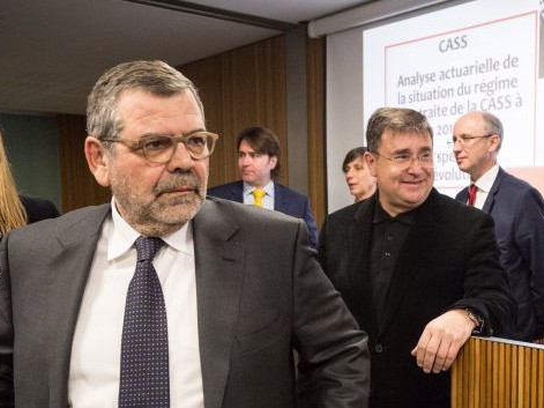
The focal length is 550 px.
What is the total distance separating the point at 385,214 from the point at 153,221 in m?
0.96

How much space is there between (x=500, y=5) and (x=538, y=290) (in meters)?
2.09

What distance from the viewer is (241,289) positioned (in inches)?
41.1

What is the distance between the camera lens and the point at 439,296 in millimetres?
1661

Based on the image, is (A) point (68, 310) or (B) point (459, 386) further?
(B) point (459, 386)

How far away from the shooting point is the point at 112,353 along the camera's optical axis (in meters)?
1.05

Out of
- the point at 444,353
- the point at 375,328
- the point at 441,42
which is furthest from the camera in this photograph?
the point at 441,42

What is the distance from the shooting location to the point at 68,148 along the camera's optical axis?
10.7 m

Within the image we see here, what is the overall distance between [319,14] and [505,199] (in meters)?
2.76

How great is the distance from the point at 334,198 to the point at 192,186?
13.8 ft

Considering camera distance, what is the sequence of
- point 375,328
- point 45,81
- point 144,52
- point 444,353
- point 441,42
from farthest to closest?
point 45,81, point 144,52, point 441,42, point 375,328, point 444,353

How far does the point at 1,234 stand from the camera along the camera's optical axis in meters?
1.57

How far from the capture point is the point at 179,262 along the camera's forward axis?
44.4 inches

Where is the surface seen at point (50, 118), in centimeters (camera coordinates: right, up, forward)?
(-444, 171, 1088)

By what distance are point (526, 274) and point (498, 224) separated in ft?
0.90

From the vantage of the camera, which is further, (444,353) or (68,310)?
(444,353)

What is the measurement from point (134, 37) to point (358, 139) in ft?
7.95

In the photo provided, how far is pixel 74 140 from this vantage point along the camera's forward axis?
420 inches

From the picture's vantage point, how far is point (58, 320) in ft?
3.44

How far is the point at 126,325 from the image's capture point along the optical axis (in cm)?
105

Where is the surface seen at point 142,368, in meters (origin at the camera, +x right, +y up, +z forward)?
(-0.24, -0.30, 1.01)

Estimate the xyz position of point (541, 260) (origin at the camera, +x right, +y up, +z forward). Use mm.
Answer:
(1273, -268, 2689)

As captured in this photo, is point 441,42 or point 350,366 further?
point 441,42
